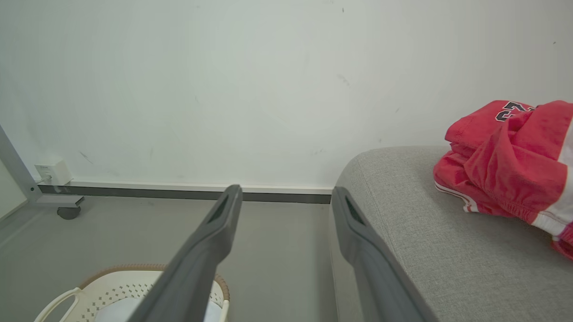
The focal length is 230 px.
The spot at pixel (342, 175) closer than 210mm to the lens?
no
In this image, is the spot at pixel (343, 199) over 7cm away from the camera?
yes
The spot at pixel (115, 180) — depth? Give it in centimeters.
86.5cm
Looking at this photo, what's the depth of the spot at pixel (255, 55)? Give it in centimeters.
62.8cm
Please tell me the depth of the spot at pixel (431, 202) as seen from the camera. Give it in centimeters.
30.0cm
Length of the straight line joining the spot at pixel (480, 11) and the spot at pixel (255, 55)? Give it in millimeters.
558mm
